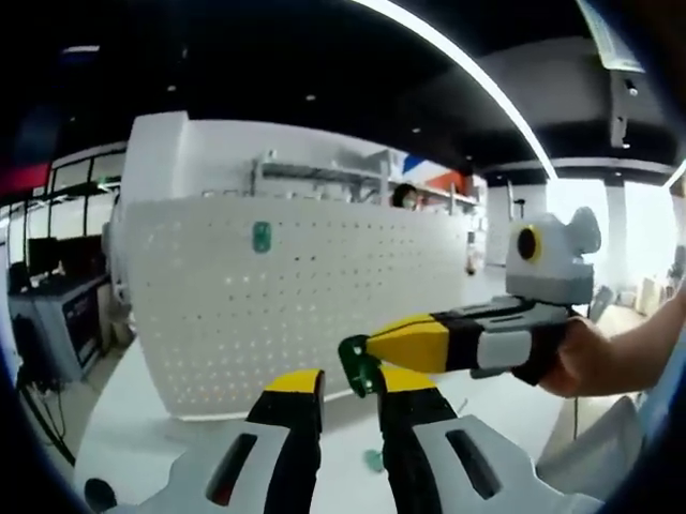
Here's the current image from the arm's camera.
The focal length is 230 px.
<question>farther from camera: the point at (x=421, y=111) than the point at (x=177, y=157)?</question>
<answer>Yes</answer>
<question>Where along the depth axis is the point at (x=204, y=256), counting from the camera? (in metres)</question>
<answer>0.27</answer>
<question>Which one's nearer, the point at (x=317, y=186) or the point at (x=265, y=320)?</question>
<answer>point at (x=265, y=320)</answer>
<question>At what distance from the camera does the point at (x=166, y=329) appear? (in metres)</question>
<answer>0.25</answer>
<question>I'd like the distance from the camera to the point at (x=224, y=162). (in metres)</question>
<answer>2.28</answer>
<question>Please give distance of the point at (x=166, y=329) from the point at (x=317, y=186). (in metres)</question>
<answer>2.89</answer>
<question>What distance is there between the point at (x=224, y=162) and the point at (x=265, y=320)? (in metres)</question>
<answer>2.70</answer>
